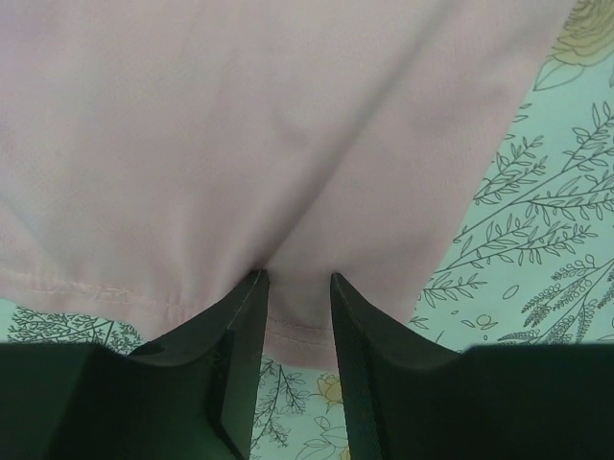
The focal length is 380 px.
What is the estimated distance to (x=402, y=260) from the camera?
148 millimetres

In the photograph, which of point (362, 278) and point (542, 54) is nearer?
point (542, 54)

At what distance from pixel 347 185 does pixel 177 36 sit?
0.073 metres

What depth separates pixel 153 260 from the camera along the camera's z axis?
0.487ft

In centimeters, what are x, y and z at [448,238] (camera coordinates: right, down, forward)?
(5.8, 0.2, 14.5)

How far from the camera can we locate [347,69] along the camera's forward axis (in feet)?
0.393

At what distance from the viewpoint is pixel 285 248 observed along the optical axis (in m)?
0.147

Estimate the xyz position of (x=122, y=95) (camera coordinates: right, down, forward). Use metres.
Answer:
(-0.058, -0.045, 0.123)

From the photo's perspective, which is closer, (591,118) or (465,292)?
(591,118)

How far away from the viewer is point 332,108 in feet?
0.410

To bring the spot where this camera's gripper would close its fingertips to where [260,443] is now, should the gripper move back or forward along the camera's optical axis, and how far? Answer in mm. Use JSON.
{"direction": "forward", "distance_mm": 43}

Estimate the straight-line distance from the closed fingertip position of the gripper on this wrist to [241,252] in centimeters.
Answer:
2.4

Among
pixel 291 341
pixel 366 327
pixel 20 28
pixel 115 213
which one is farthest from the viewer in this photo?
pixel 291 341

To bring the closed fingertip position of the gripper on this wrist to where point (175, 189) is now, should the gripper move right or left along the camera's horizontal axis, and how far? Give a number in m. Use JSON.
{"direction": "left", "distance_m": 0.044}

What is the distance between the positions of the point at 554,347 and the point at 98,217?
0.481 ft

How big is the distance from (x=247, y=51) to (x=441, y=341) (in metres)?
0.140

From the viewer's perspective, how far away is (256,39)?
11.6 centimetres

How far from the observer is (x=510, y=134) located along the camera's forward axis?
12.9 centimetres

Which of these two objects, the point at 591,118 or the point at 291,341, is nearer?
the point at 591,118

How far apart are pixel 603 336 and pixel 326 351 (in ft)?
0.405

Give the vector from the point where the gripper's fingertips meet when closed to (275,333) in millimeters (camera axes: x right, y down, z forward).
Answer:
(-9, 26, 14)

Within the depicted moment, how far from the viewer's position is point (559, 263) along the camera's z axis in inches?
5.90

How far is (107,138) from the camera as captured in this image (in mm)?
128

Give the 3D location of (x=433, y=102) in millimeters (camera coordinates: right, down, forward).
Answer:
(44, -44, 124)

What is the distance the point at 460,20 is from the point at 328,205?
0.072 metres

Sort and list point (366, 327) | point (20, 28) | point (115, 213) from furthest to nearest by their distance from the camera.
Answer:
point (115, 213), point (20, 28), point (366, 327)

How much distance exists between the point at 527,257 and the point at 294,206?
0.312 feet
